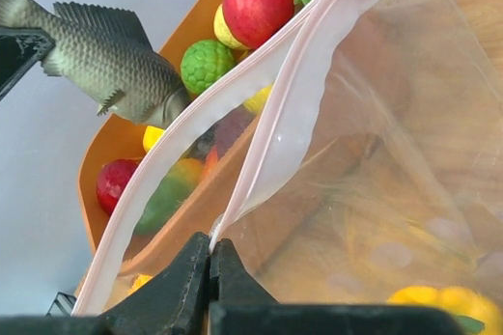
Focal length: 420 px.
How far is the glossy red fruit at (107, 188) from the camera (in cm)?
54.4
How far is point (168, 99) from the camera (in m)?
0.338
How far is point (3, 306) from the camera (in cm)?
76.1
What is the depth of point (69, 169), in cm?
78.7
